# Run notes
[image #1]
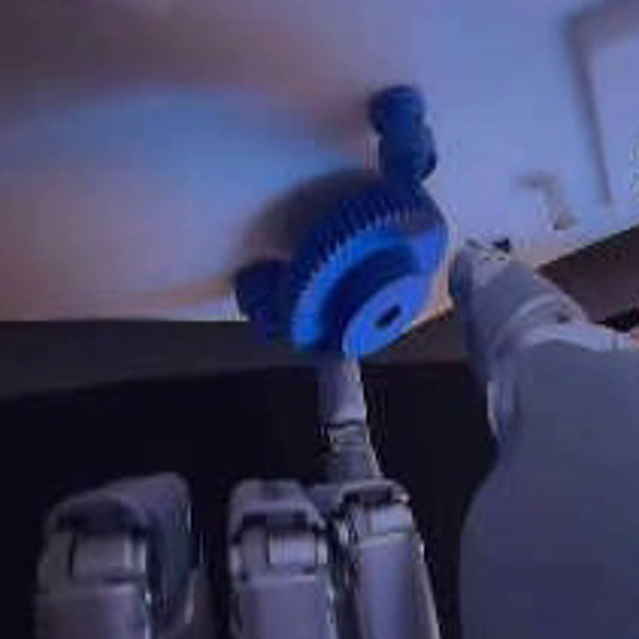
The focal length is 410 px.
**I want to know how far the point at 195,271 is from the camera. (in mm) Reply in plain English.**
It's 146 millimetres away.

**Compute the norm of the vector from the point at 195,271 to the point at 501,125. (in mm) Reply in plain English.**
Estimated: 105 millimetres.

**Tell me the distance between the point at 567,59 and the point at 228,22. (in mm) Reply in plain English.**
Close to 77 millimetres.

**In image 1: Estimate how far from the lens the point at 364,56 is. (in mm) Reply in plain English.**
I'd estimate 83 millimetres.

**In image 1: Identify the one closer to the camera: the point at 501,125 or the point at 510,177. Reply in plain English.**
The point at 501,125 is closest.

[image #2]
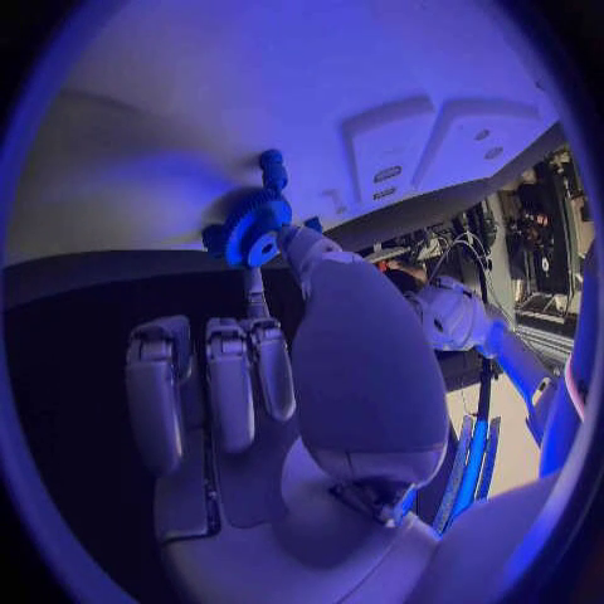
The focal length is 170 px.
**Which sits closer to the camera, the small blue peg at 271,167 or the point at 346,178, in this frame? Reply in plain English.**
The small blue peg at 271,167 is nearer.

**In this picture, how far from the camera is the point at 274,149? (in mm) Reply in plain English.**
Depth: 78 millimetres.

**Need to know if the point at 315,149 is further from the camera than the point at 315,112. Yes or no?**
yes

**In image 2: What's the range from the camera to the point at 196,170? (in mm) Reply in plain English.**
Somewhere near 70 millimetres.

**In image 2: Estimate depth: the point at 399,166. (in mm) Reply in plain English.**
It's about 105 millimetres away.

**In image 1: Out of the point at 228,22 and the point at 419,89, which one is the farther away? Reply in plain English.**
The point at 419,89, it's more distant.

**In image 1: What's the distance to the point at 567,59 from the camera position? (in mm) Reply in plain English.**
The camera is 85 millimetres from the point at 567,59.

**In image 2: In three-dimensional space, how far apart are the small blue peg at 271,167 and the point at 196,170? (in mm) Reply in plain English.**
Around 40 millimetres.

